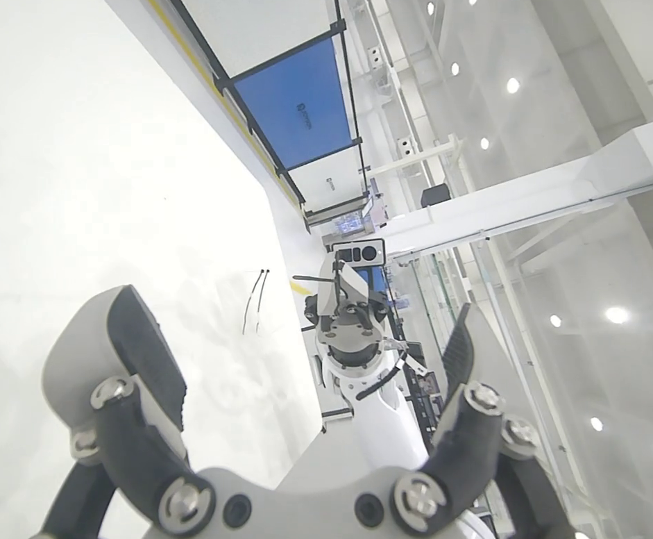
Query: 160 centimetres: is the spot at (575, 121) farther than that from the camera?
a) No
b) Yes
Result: b
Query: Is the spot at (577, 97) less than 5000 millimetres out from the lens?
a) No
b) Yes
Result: b
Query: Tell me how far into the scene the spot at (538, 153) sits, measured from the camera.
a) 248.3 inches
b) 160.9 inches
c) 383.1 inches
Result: b
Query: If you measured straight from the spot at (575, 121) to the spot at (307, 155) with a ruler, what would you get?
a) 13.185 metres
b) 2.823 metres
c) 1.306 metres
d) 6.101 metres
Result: b
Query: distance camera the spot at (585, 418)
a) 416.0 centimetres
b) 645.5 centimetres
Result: a
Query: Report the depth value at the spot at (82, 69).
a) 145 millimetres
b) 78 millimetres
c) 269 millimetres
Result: c
